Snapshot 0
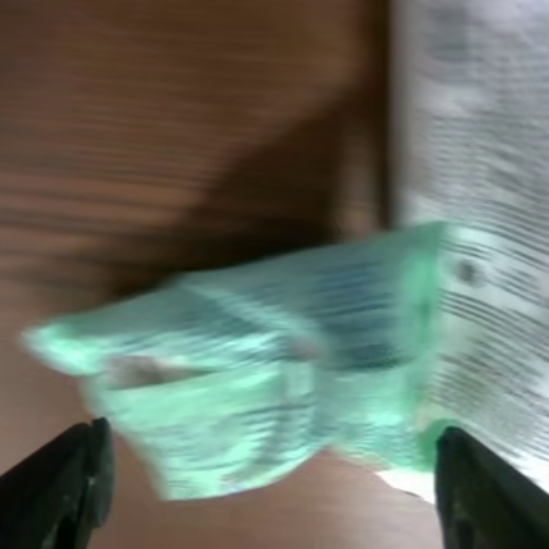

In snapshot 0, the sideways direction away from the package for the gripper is left.
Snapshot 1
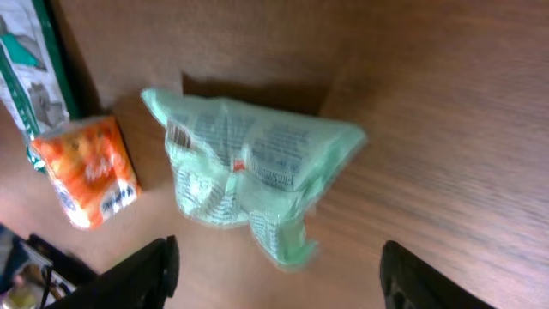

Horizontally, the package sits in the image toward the left.
